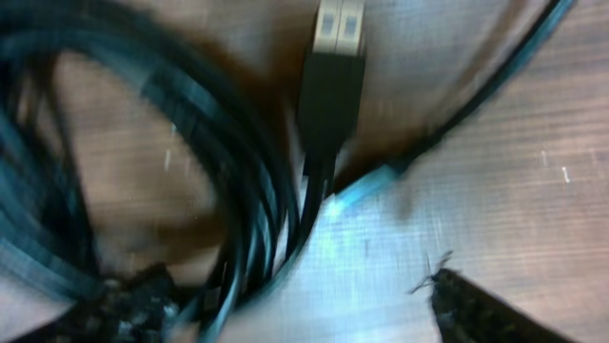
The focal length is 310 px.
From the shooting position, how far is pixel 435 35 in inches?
3.28

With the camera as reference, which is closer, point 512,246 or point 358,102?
point 358,102

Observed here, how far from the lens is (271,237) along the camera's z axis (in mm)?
110

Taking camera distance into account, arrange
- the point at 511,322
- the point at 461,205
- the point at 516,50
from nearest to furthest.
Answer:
the point at 511,322 < the point at 516,50 < the point at 461,205

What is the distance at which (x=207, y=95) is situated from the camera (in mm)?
90

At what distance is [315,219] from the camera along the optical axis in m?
0.107

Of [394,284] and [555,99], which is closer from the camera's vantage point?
[555,99]

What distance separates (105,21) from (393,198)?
101mm

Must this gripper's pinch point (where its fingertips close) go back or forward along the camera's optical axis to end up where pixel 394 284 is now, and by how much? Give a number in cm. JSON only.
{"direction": "forward", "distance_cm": 2.5}

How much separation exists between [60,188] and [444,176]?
0.133 meters

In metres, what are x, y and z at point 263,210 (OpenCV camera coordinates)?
(-0.014, 0.013, 0.105)

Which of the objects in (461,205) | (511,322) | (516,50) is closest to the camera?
(511,322)

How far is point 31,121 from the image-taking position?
0.100 metres

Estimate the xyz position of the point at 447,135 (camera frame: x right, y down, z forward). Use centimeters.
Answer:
(4.4, -1.1, 9.5)

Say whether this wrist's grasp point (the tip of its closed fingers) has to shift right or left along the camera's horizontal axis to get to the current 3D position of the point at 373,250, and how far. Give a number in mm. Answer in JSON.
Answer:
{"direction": "right", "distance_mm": 26}

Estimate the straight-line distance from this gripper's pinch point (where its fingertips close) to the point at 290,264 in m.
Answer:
0.022

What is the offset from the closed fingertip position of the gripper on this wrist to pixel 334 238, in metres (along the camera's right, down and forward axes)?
(0.011, -0.009, 0.018)

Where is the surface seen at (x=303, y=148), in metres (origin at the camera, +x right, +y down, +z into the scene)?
(-0.001, -0.008, 0.099)

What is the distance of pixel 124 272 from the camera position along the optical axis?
0.414ft

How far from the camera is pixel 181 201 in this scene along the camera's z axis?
0.110m

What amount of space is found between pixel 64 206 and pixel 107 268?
0.102ft

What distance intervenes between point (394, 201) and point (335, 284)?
1.68 inches

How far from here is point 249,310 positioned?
0.420 ft

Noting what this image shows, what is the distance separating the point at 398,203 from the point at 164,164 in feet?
0.264

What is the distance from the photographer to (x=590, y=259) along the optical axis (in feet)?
0.363

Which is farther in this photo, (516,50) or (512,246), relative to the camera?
(512,246)

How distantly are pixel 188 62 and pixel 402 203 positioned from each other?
0.264 feet
